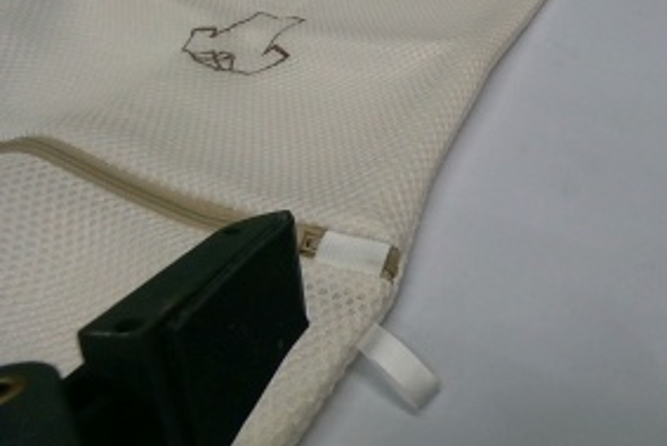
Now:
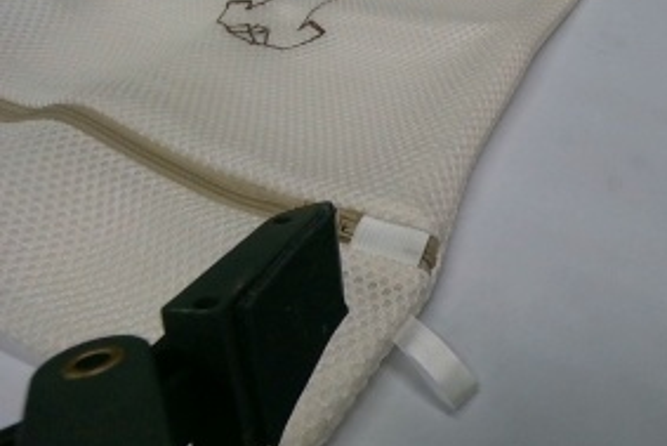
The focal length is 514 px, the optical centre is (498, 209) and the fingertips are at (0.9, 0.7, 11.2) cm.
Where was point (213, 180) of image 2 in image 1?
[181, 203]
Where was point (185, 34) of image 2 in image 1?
[150, 63]
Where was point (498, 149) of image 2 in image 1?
[457, 162]
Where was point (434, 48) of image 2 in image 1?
[395, 67]
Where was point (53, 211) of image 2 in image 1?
[22, 241]
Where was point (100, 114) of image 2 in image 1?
[67, 145]
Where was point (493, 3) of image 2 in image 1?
[451, 21]
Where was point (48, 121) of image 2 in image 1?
[16, 154]
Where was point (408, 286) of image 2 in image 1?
[371, 295]
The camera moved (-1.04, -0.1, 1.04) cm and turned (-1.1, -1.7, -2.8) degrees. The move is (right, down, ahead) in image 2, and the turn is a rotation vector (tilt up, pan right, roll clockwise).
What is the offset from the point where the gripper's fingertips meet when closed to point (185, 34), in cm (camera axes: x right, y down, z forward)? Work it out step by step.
Match in image 1: (150, 63)
Lens distortion: small
Corrected for the turn = (150, 63) rotated by (1.1, 1.7, 2.8) degrees = (177, 39)
Shift in x = 177 - 185 = -8 px, too small to triangulate
Depth: about 25.8 cm
Right of the camera: about -15.9 cm
Down from the camera: about -8.9 cm
Offset = (right, down, depth) - fingertips = (-15.9, -8.9, 25.8) - (0.9, 0.7, 11.2) = (-16.8, -9.6, 14.6) cm
Would closing now pinch that exact spot? no
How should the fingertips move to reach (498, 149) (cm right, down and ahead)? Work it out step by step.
Match in image 1: (457, 162)
Lens distortion: small
Corrected for the turn = (457, 162) rotated by (1.1, 1.7, 2.8) degrees = (475, 151)
Shift in x = 475 - 498 = -23 px
Pixels from centre = 475 - 498 = -23 px
Depth = (focal length * move right - pixels from centre * move ahead) / shift = (514 * (-1.04) - (-23) * 1.04) / (-23) = (-534.56 - (-23.92)) / (-23) = -510.64 / (-23) = 22.2 cm
Right of the camera = (x - centre x) * depth / focal length = (498 - 498) * 22.2 / 514 = 0.0 cm
Down from the camera = (y - centre y) * depth / focal length = (149 - 209) * 22.2 / 514 = -2.6 cm
Offset = (right, down, depth) - fingertips = (0.0, -2.6, 22.2) - (0.9, 0.7, 11.2) = (-0.9, -3.3, 11.0) cm
Would closing now pinch that exact spot? no
